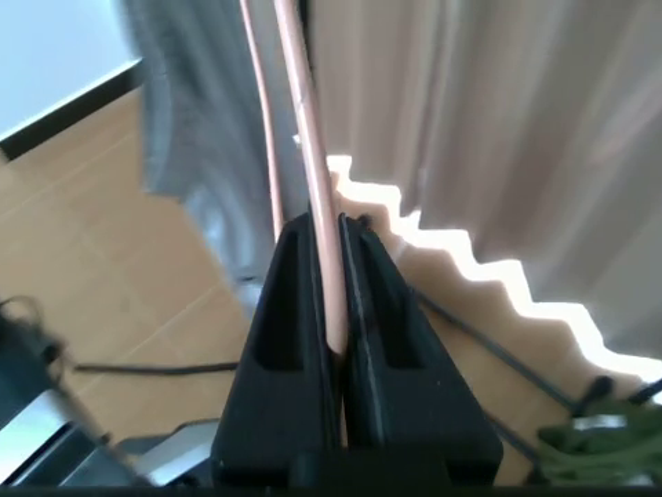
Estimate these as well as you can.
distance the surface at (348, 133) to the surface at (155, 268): 68.5 cm.
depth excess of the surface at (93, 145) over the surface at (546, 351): 47.8 cm.
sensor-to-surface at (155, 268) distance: 129.2 cm.
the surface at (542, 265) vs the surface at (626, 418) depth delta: 56.0 cm.
